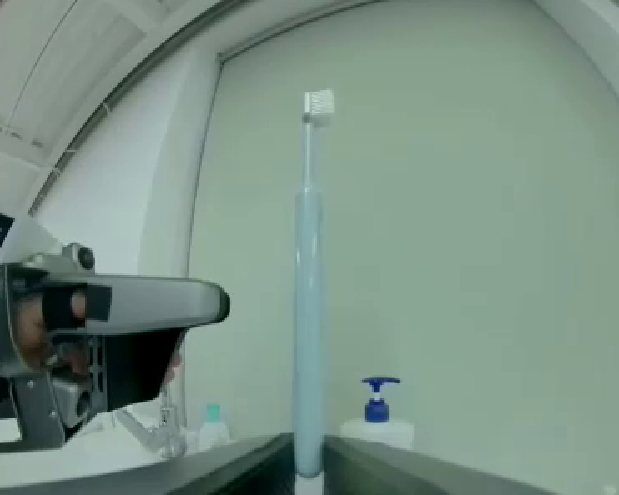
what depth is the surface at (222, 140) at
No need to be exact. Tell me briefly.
Its depth is about 970 millimetres.
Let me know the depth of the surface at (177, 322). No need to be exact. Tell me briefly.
129 millimetres.
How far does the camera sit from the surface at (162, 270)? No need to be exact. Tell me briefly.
It's roughly 747 millimetres from the lens.
